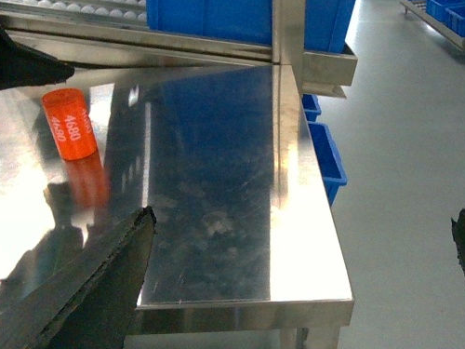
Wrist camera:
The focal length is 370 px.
> Would the gripper still be short of the round orange capacitor seen at (x=64, y=106) after advancing 200 mm in the direction it points?
yes
> Estimate how far the round orange capacitor seen at (x=64, y=106) sits to the left or right of the gripper tips. Give it in mm.
258 mm to the left
